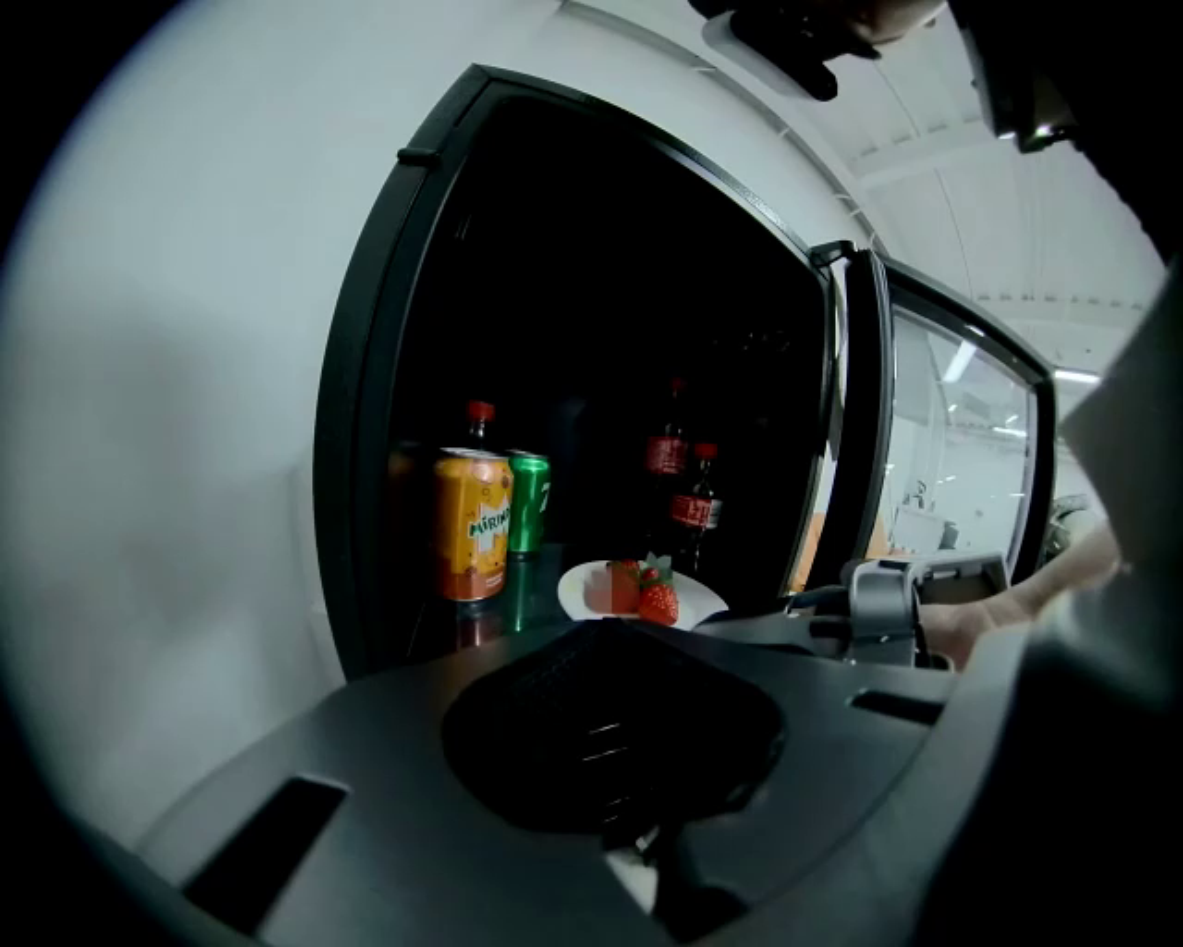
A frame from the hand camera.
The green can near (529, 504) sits 30 centimetres from the camera.
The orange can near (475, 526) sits 19 centimetres from the camera.
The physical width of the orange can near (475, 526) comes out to 5 centimetres.
